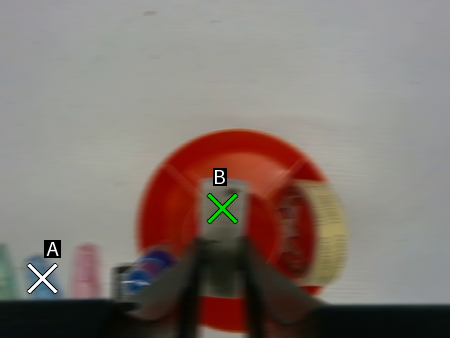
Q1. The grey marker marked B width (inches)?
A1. 0.7

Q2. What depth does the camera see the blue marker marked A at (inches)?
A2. 13.4

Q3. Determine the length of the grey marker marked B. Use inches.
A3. 2.2

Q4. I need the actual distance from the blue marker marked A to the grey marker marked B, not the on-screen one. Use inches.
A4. 11.3

